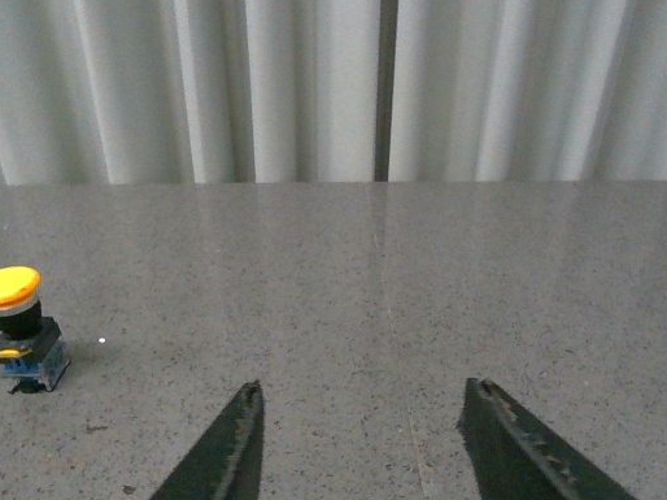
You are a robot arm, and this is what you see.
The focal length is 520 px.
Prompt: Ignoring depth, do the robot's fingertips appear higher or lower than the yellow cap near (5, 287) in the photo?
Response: lower

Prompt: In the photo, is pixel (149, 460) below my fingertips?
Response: yes

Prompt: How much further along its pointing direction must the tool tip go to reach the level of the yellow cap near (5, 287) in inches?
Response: 7

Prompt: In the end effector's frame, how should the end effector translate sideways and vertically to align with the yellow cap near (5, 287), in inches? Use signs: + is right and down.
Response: -7, 4

